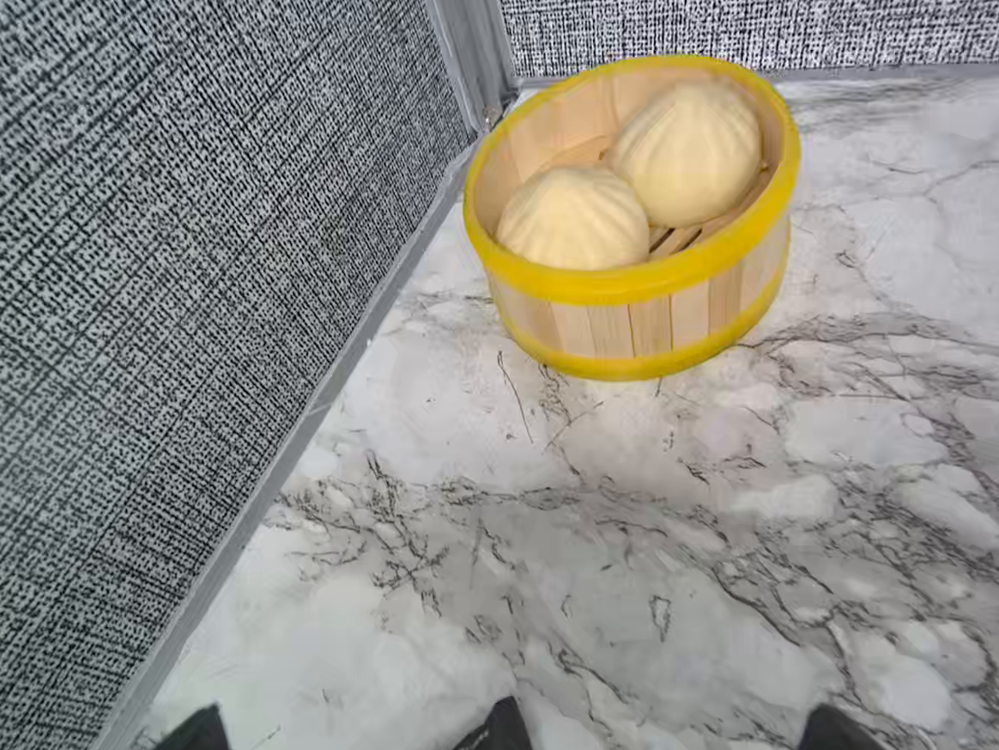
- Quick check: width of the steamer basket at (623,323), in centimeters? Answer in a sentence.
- The steamer basket at (623,323) has a width of 14 centimeters.
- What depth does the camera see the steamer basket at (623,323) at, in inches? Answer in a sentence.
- The distance between the lens and the steamer basket at (623,323) is 10 inches.
